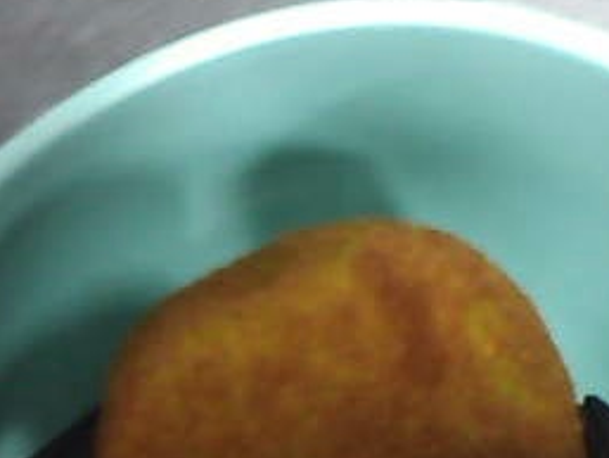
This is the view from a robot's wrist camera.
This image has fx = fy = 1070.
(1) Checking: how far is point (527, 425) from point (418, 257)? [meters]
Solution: 0.020 m.
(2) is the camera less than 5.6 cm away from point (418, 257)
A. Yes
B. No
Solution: B
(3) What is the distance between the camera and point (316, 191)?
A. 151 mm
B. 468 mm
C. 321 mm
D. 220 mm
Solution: A
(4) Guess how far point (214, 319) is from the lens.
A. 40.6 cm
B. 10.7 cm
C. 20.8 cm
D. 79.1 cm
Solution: B
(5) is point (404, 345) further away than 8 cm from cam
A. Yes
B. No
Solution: A
